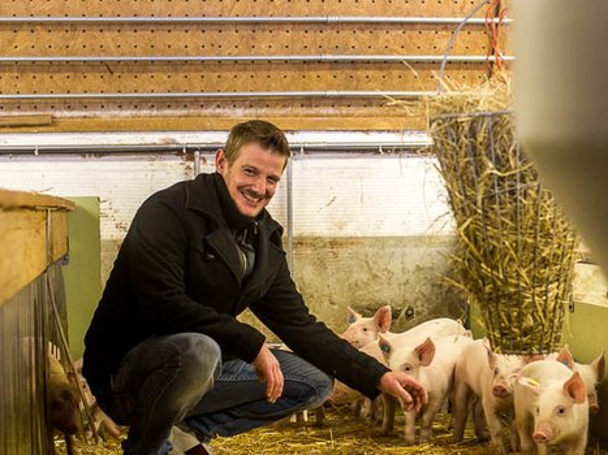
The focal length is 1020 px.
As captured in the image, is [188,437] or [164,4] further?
[164,4]

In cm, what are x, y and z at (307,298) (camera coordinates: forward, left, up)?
(624, -2, -44)

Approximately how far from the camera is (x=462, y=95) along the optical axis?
3671 millimetres

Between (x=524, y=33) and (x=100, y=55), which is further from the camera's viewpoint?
(x=100, y=55)

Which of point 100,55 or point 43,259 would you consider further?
point 100,55

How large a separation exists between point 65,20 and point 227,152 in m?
2.97

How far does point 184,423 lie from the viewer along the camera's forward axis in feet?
11.5

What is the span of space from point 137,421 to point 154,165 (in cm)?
310

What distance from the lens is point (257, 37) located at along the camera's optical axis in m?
6.30

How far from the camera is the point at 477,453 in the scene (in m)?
4.79

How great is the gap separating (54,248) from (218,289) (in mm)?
773

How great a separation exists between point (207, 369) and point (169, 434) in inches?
10.9

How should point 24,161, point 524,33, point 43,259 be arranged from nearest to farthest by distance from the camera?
1. point 524,33
2. point 43,259
3. point 24,161

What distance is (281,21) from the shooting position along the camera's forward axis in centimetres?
629

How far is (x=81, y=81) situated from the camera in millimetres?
6251

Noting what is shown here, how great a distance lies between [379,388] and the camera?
3.41m

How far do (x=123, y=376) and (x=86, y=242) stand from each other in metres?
2.78

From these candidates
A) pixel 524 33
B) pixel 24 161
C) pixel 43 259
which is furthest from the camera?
pixel 24 161

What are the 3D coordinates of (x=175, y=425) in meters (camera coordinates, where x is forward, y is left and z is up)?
(3.48, 0.44, -0.68)

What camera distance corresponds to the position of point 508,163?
139 inches

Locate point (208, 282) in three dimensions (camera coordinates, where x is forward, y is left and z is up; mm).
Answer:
(3435, 319, -186)

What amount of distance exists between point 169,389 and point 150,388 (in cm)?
7

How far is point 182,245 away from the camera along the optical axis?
3.38 m
